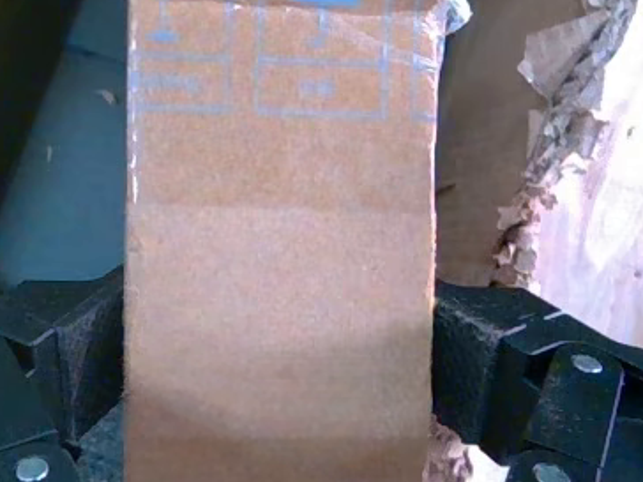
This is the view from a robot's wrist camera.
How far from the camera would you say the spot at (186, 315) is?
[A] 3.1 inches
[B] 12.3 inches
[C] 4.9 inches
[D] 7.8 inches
[C] 4.9 inches
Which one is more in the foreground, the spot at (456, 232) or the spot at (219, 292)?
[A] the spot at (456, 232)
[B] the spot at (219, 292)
[B] the spot at (219, 292)
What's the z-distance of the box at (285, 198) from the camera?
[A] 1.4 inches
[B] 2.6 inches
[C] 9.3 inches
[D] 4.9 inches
[D] 4.9 inches
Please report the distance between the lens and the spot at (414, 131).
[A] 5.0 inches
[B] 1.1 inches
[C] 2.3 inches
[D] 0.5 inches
[A] 5.0 inches
